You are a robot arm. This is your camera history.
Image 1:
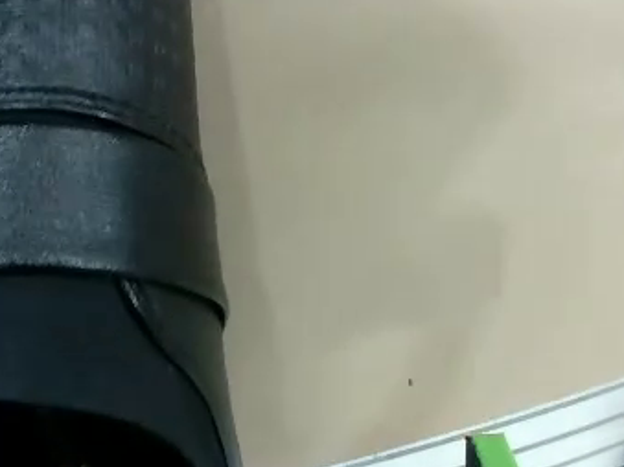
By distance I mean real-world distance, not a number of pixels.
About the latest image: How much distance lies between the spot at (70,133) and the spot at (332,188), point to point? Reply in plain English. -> The Euclidean distance from the spot at (70,133) to the spot at (332,188) measures 9.9 cm.
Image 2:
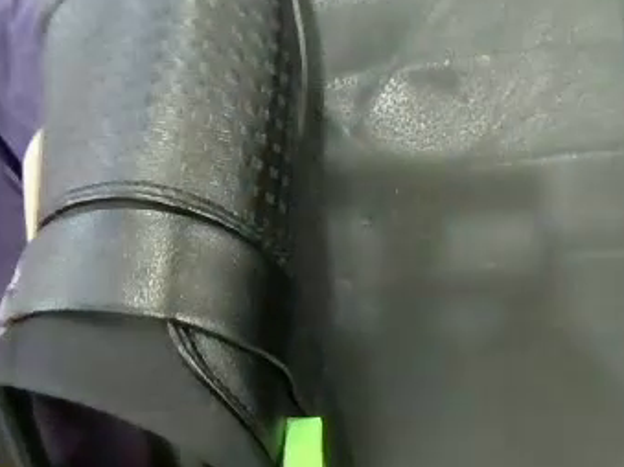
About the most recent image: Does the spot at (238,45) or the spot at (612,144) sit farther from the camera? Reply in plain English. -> Comparing the spot at (238,45) with the spot at (612,144), the object at greater depth is the spot at (612,144).
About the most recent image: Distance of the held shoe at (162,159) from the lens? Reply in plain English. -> The z-distance from the camera to the held shoe at (162,159) is 12.3 cm.
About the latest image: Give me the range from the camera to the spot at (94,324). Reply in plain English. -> The estimated depth of the spot at (94,324) from the camera is 11.0 cm.
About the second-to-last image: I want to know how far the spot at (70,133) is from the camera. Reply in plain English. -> The depth of the spot at (70,133) is 10.5 cm.
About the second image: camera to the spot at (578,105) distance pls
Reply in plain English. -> The spot at (578,105) lies at roughly 20.2 cm from the camera.
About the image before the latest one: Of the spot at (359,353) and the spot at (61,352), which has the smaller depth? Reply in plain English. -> Comparing the spot at (359,353) with the spot at (61,352), the nearer to the camera is the spot at (61,352).
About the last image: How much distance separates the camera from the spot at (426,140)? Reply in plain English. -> The camera sees the spot at (426,140) at a depth of 21.3 cm.
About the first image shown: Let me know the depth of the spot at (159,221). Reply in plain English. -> The z-distance from the camera to the spot at (159,221) is 11.1 cm.
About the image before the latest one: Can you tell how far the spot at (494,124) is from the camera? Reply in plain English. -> The depth of the spot at (494,124) is 19.3 cm.
